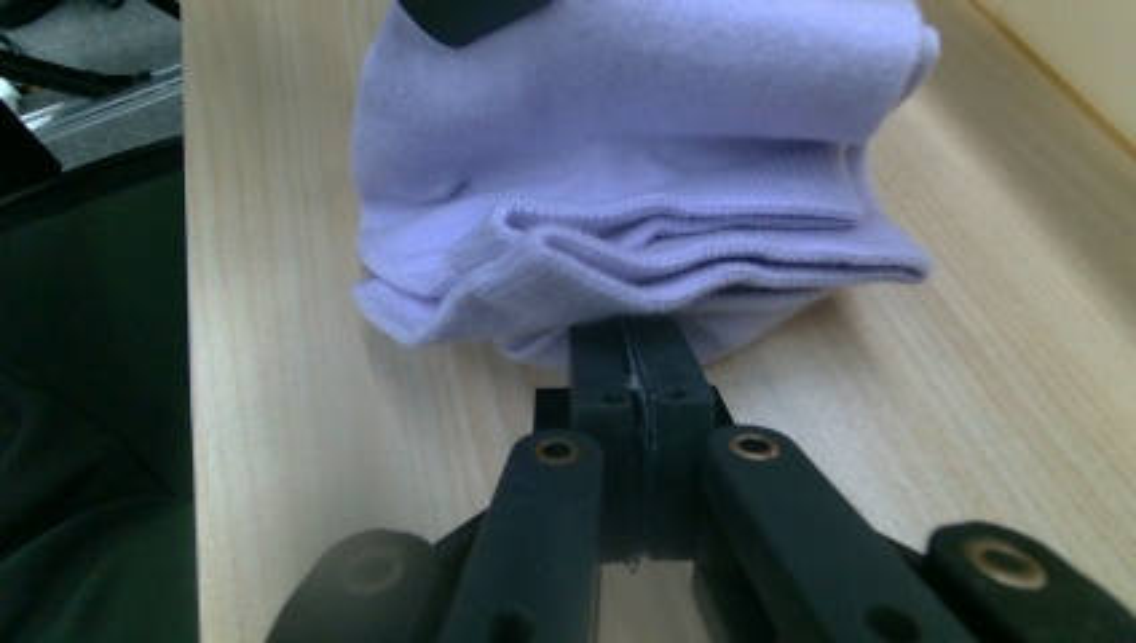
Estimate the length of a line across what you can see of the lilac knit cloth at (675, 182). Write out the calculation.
True size ~ 8.7 cm
Edge pixels: (357, 182), (869, 182)
Size in pixels = 869 - 357 = 512 px
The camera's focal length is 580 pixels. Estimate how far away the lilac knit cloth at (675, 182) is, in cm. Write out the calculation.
Distance from the camera = focal length * true size / size in pixels = 580 * 8.7 / 512 = 9.9 cm
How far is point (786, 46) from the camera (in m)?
0.09
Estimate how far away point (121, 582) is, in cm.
17.9
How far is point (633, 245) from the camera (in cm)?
8.9
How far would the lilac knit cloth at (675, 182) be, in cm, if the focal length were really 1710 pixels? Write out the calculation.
Distance from the camera = focal length * true size / size in pixels = 1710 * 8.7 / 512 = 29.1 cm
